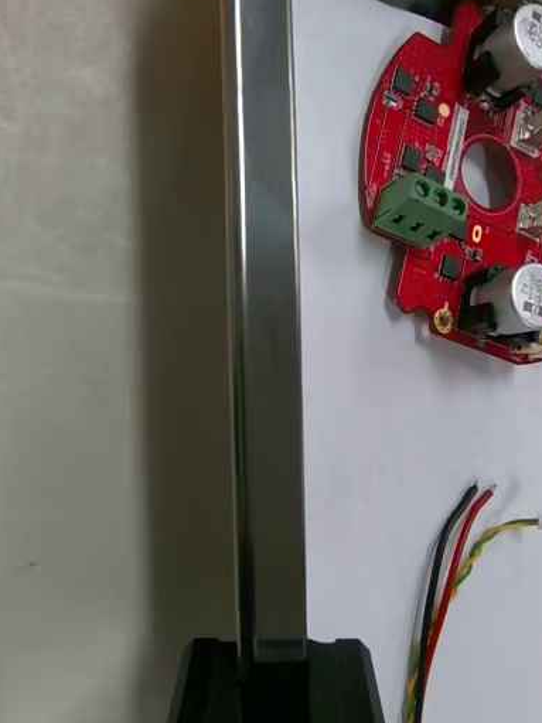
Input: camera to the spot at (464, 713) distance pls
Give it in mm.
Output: The depth is 158mm.
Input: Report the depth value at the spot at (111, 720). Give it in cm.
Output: Approximately 10.9cm.
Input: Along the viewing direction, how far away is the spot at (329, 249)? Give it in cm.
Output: Around 14.1cm.
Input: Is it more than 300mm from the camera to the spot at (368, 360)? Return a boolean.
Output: False
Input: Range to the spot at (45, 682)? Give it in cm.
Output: 10.3cm or so.
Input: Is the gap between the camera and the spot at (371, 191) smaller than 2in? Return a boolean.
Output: False
